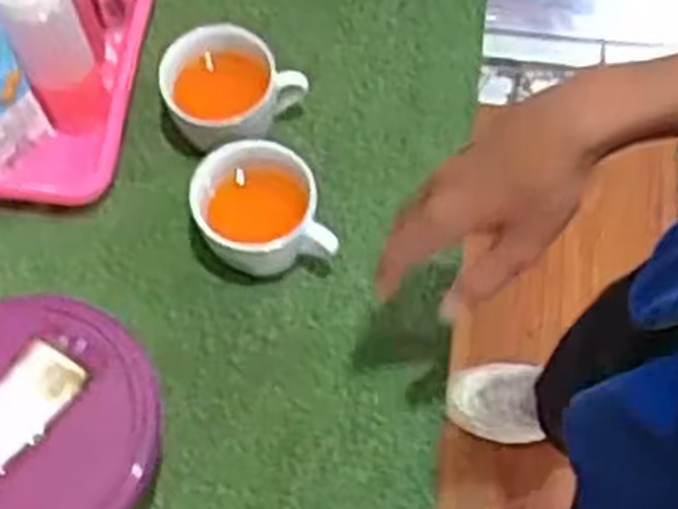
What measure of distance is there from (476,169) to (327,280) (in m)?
0.257

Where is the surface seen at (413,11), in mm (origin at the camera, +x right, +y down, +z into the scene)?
(60, -196, 834)

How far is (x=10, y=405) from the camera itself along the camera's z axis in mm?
597

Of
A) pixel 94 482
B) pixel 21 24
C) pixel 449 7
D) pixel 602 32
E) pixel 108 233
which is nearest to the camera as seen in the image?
pixel 94 482

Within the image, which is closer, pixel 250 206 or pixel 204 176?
pixel 204 176

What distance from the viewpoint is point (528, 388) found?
4.525ft

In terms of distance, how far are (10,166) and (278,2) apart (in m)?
0.248

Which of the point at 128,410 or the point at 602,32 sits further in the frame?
the point at 602,32

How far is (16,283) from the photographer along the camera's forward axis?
2.385 ft

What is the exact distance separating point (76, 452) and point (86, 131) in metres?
0.273

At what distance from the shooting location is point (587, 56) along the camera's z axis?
6.471ft

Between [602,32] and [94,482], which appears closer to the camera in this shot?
[94,482]

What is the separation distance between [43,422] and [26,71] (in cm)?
24.2

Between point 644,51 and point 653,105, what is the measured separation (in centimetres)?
159.0

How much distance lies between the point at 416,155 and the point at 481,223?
287 millimetres

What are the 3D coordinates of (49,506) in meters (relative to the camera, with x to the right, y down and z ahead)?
(-0.159, 0.139, 0.583)

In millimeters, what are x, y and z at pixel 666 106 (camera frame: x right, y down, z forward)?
(149, -67, 466)

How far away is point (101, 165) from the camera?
767mm

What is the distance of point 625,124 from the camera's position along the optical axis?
46.7 centimetres

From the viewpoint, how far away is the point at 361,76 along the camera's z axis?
81.1 centimetres

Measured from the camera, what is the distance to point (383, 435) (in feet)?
2.279

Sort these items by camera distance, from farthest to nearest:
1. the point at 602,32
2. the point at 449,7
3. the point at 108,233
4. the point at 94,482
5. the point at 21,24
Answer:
the point at 602,32 → the point at 449,7 → the point at 108,233 → the point at 21,24 → the point at 94,482

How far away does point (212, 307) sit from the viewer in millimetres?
732
